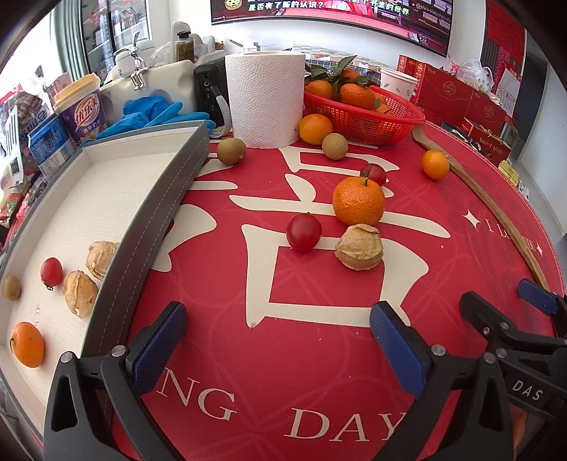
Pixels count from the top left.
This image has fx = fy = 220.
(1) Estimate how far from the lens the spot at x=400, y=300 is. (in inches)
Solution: 4.5 in
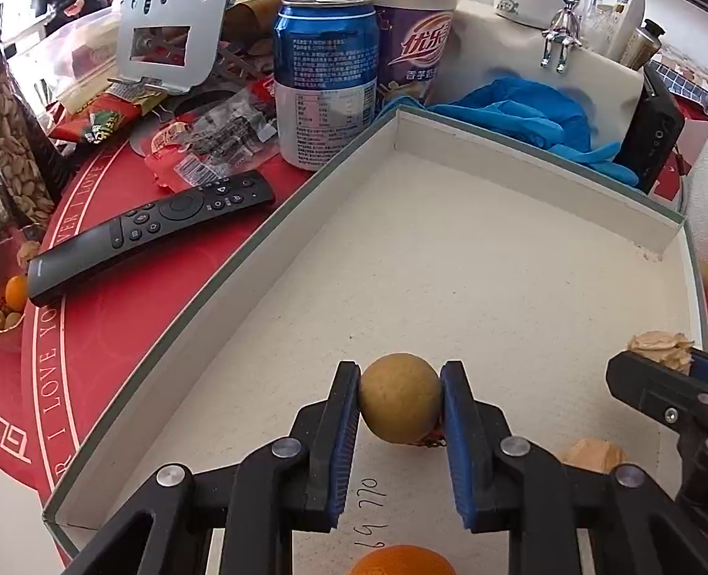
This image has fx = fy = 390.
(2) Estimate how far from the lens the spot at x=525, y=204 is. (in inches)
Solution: 8.8 in
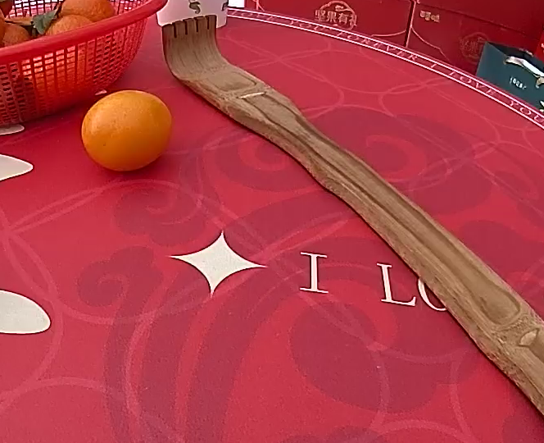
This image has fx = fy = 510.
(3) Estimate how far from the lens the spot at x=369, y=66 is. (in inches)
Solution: 13.1 in
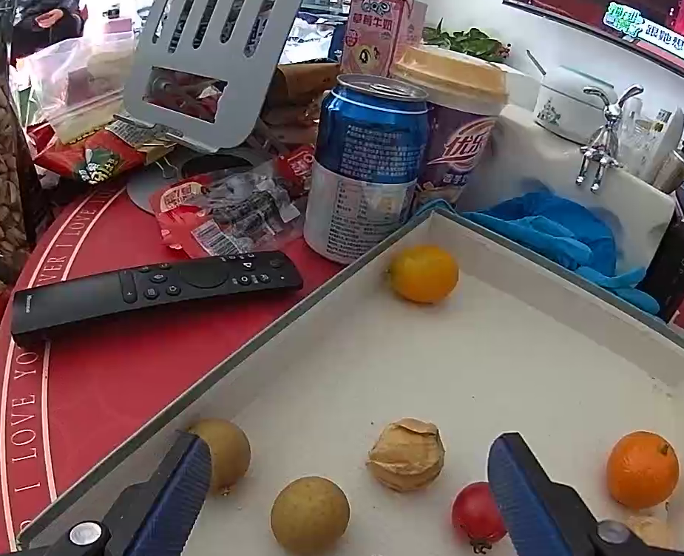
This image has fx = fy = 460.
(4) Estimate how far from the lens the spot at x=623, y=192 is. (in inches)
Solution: 10.7 in
